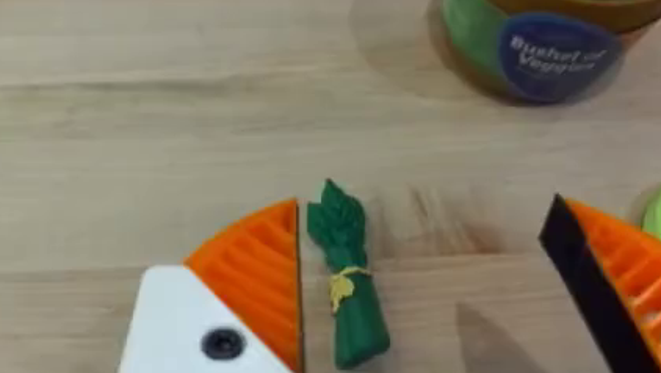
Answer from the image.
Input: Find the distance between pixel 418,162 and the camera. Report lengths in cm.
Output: It's roughly 24.9cm from the lens.
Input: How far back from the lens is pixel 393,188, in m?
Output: About 0.242m.
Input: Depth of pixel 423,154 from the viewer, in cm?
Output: Maybe 25.1cm.
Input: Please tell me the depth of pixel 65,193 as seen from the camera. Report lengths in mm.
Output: Depth: 229mm.
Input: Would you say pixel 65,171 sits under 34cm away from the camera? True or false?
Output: true
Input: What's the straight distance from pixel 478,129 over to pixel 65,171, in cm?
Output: Close to 18.0cm.
